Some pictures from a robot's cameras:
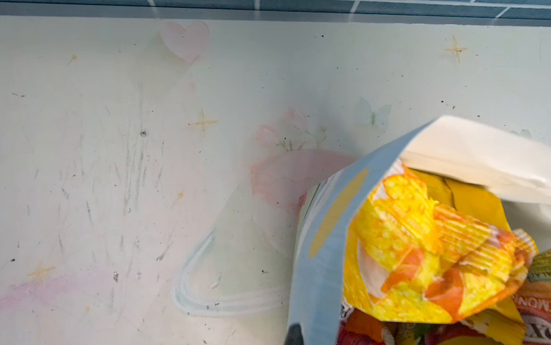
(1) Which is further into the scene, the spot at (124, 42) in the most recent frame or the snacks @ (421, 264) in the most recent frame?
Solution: the spot at (124, 42) in the most recent frame
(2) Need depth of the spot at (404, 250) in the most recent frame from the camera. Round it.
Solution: 14 centimeters
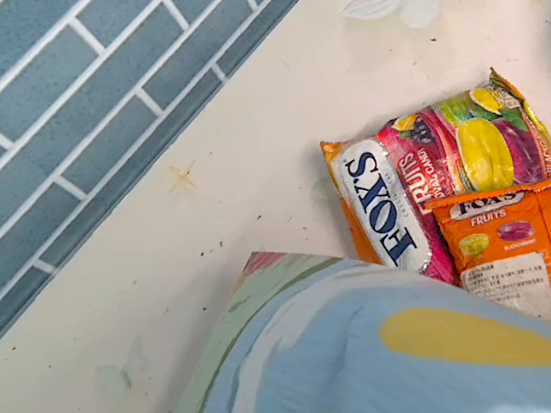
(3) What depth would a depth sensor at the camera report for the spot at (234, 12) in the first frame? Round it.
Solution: 38 centimeters
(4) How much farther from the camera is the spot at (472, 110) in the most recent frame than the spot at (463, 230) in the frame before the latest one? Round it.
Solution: 22 centimeters
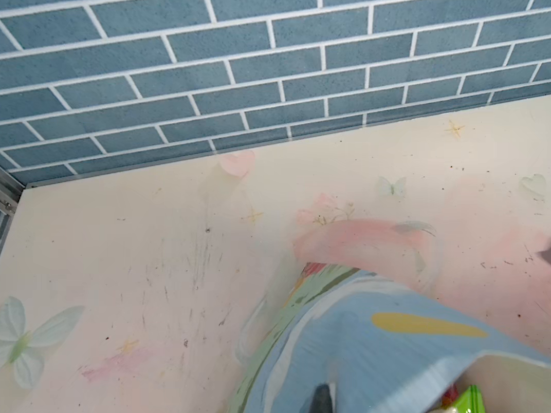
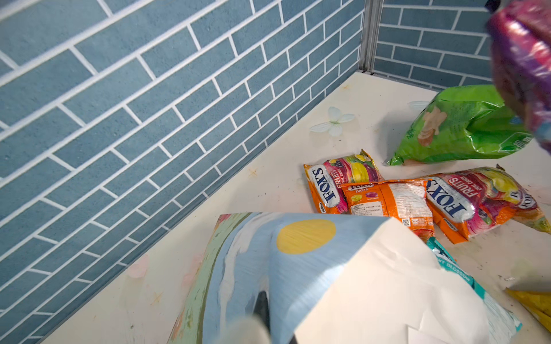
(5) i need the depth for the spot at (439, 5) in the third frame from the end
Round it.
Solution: 46 centimeters
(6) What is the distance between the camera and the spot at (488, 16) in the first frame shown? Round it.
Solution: 40 centimeters
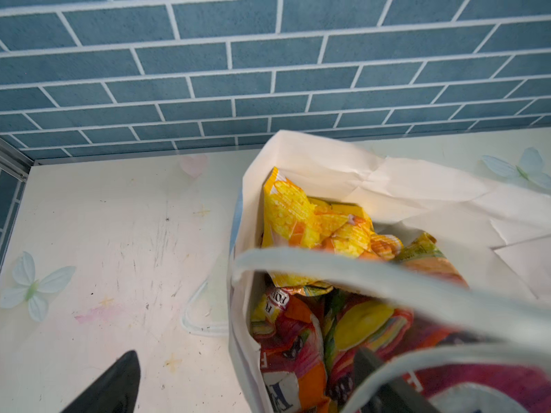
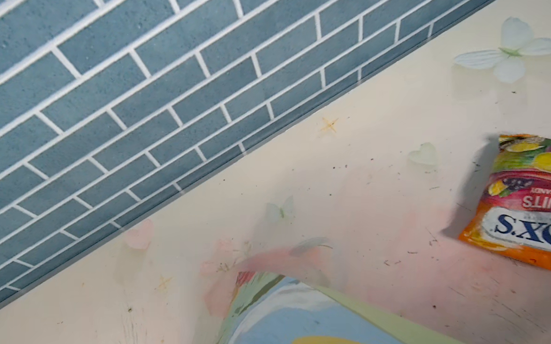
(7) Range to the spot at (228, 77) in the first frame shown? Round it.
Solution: 35 centimeters
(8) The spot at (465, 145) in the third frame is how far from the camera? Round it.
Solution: 48 centimeters
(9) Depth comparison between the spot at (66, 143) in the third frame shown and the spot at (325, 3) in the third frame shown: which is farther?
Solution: the spot at (66, 143) in the third frame shown
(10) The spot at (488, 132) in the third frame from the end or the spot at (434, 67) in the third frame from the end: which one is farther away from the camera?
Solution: the spot at (434, 67) in the third frame from the end
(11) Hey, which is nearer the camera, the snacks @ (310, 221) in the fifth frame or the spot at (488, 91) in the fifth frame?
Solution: the snacks @ (310, 221) in the fifth frame
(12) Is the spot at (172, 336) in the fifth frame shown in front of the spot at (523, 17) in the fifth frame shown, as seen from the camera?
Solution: yes
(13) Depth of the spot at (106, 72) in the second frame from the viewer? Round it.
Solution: 46 centimeters
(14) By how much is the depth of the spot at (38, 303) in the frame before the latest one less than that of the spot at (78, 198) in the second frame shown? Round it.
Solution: 21 centimeters
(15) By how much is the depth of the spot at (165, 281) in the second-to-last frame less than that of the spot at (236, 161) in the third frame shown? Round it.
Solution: 20 centimeters
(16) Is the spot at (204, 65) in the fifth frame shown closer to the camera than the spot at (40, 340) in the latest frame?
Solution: yes
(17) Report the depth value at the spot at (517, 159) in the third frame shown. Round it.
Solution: 45 centimeters
